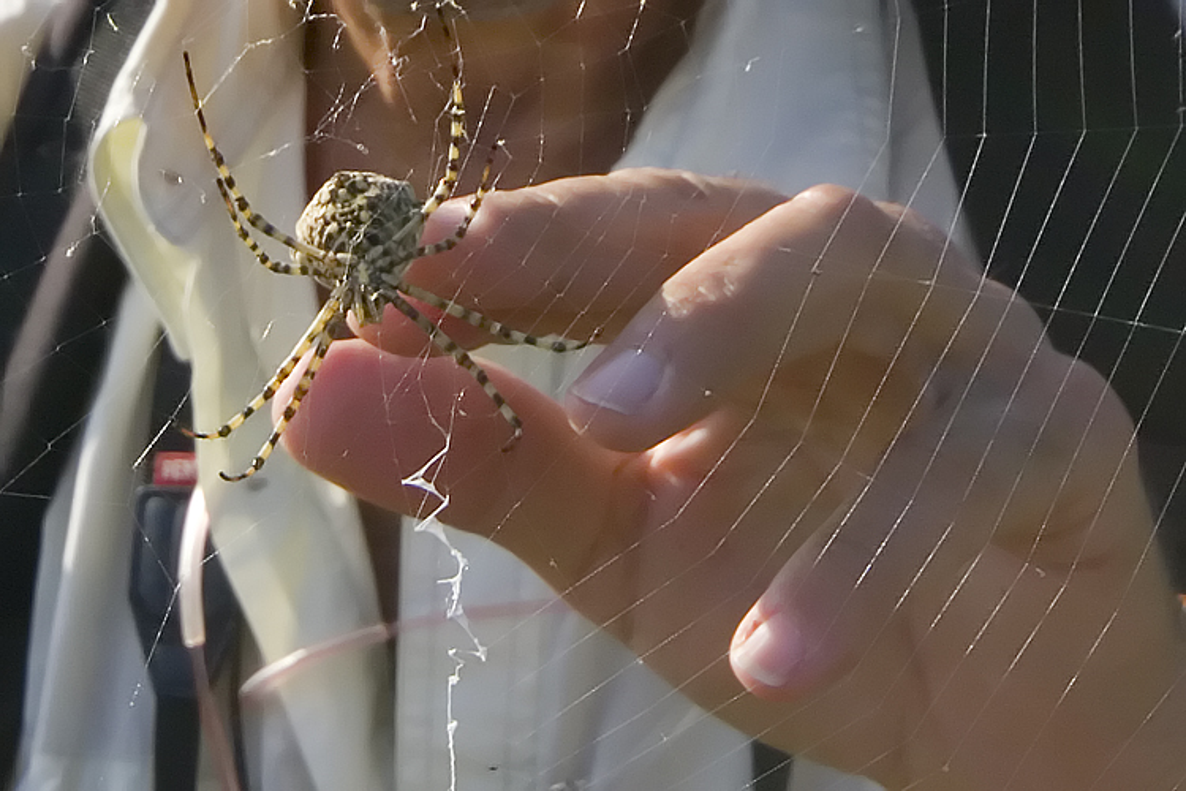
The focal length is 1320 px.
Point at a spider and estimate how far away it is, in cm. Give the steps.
Pixel: (362, 266)
Opposite edges: (239, 480), (438, 5)
Apparent size = sqrt((438 - 239)^2 + (480 - 5)^2) = 515 px
True size ≈ 5.5 cm
Depth = focal length * true size / apparent size = 1320 * 5.5 / 515 = 14.1 cm
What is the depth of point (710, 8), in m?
0.146
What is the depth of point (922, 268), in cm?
12.1
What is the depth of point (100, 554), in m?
0.181
